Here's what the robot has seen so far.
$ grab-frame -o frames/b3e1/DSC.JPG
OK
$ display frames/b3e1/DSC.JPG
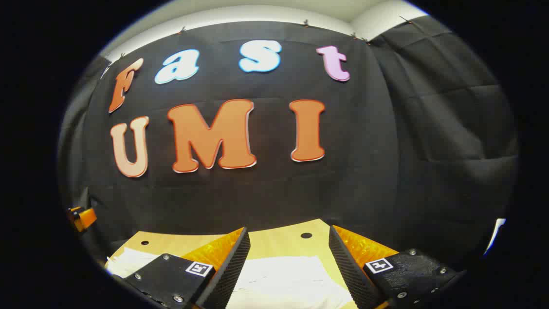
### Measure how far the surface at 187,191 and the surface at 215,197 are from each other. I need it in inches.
5.5 inches

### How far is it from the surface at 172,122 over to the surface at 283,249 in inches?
31.1 inches

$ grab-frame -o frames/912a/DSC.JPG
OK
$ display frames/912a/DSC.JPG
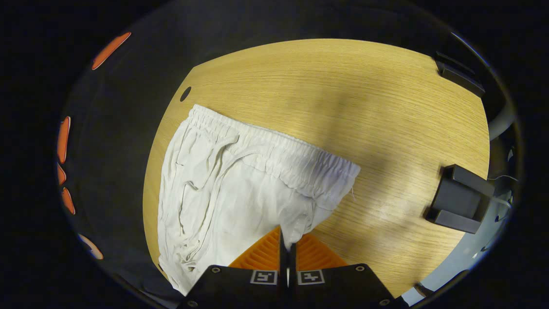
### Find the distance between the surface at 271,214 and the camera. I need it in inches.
5.9 inches

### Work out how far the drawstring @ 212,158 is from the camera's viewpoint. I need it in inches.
8.2 inches

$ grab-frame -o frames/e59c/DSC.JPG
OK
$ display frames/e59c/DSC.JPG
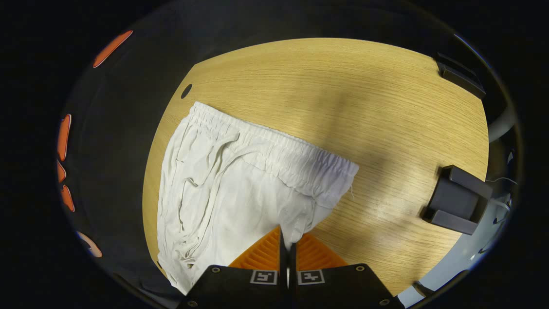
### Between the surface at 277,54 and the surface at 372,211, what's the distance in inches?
11.7 inches

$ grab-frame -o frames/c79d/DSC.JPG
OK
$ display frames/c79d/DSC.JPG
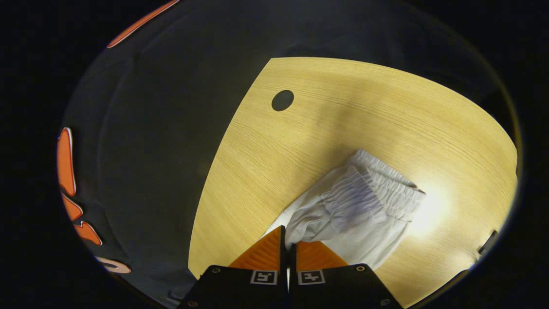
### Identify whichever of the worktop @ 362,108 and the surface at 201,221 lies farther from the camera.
The surface at 201,221

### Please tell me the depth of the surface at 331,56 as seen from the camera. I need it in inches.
16.4 inches

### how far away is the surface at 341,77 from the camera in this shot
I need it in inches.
9.7 inches

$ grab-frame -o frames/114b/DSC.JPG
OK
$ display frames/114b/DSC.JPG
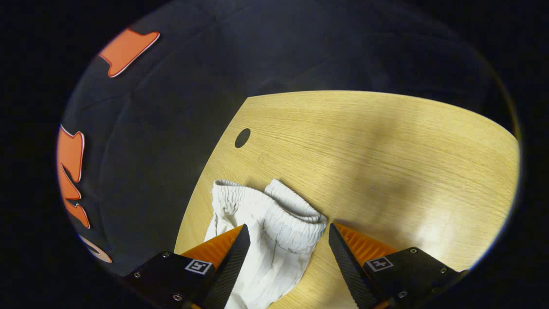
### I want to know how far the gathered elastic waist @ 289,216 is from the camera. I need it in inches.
6.1 inches

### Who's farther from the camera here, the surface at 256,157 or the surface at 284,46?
The surface at 284,46

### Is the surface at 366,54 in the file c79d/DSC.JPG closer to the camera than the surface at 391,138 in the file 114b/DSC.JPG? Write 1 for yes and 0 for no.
0

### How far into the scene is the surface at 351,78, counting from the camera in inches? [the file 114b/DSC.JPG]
18.9 inches

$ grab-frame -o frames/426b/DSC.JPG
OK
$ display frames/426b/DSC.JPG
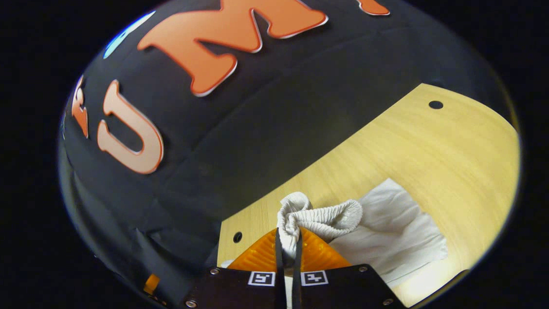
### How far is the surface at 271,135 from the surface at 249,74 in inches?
8.9 inches

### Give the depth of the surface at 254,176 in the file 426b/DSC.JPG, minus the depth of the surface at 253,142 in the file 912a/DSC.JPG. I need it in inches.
14.9 inches

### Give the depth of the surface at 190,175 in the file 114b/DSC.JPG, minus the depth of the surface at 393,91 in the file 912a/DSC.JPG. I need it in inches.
12.7 inches

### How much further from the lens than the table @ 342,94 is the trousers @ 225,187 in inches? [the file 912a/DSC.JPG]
1.6 inches

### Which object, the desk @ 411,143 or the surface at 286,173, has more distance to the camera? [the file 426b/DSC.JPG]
The surface at 286,173

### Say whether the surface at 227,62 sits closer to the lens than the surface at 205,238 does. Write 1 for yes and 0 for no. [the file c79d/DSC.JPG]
1

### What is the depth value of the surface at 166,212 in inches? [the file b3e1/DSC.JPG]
23.3 inches

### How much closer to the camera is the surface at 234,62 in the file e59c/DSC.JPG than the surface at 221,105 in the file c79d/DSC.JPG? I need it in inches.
3.1 inches

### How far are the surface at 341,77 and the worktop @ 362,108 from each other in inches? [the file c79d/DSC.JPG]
3.7 inches

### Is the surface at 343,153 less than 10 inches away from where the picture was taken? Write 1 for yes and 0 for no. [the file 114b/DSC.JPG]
1

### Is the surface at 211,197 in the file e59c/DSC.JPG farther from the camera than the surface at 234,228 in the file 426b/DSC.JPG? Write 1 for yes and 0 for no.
0

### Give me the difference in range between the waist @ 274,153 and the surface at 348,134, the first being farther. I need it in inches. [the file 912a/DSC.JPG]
1.1 inches

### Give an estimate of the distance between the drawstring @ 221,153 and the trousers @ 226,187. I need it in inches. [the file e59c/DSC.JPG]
2.1 inches

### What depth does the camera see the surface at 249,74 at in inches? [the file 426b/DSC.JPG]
14.7 inches

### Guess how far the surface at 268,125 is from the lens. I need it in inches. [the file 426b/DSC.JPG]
18.6 inches

